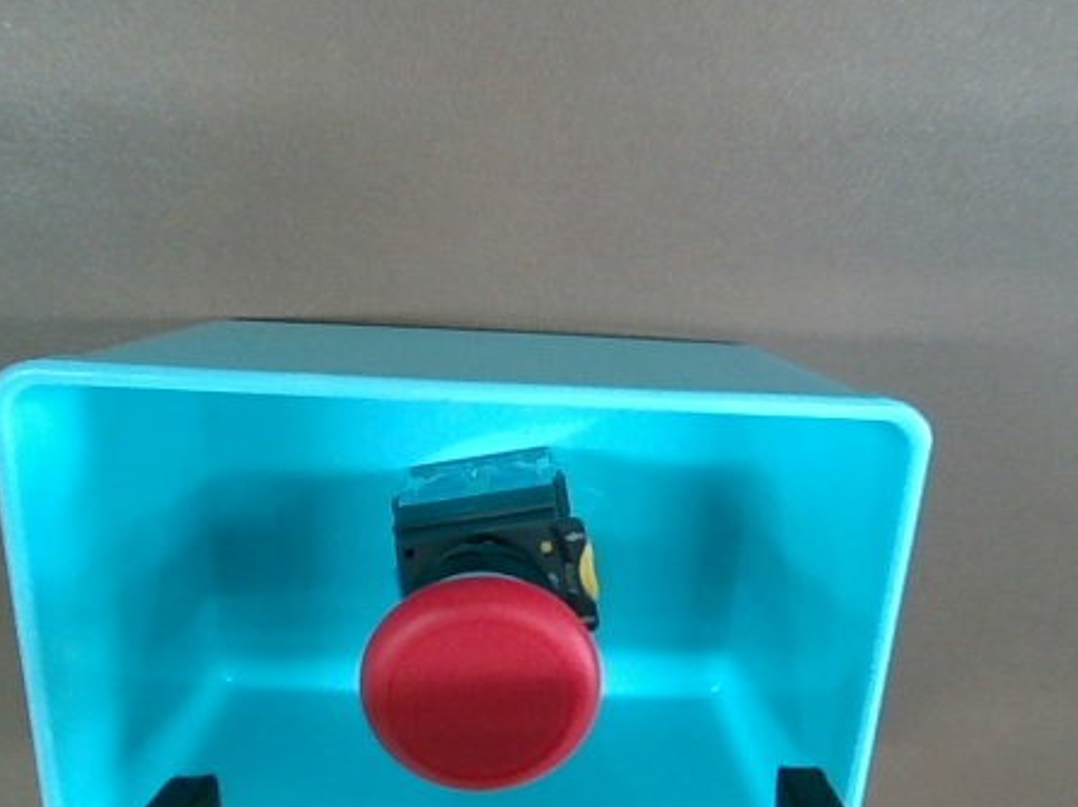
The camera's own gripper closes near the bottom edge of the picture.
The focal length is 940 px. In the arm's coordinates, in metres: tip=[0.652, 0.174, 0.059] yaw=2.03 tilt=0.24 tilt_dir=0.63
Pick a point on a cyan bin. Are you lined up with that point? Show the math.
Cyan bin: at (883, 573)
Where the gripper would land: (508, 602)
Error right in the picture: about 0.064 m
Error up in the picture: about 0.040 m
Picture right, in the arm's axes = (cos(yaw), sin(yaw)) = (cos(2.03), sin(2.03)) = (-0.443, 0.896)
Picture up, in the arm's axes = (-sin(yaw), cos(yaw)) = (-0.896, -0.443)
Move = error right * picture right + error up * picture up = 0.064 * (-0.443, 0.896) + 0.040 * (-0.896, -0.443) = (-0.064, 0.040) m
Target = tip + move = (0.652, 0.174) + (-0.064, 0.040) = (0.588, 0.214) m
Distance to move = sqrt((-0.064)^2 + 0.040^2) = 0.075 m
Lined up (within 0.02 m)? 0.075 >= 0.02, so no
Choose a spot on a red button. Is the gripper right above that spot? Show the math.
Red button: at (479, 692)
Where the gripper would land: (508, 602)
Error right in the picture: about -0.002 m
Error up in the picture: about 0.027 m (as if seen from straight overhead; perspective puts the point's pixel below the landing spot)
Picture right, in the arm's axes = (cos(yaw), sin(yaw)) = (cos(2.03), sin(2.03)) = (-0.443, 0.896)
Picture up, in the arm's axes = (-sin(yaw), cos(yaw)) = (-0.896, -0.443)
Move = error right * picture right + error up * picture up = -0.002 * (-0.443, 0.896) + 0.027 * (-0.896, -0.443) = (-0.023, -0.014) m
Target = tip + move = (0.652, 0.174) + (-0.023, -0.014) = (0.629, 0.160) m
Distance to move = sqrt((-0.023)^2 + (-0.014)^2) = 0.027 m
Lined up (within 0.02 m)? 0.027 >= 0.02, so no
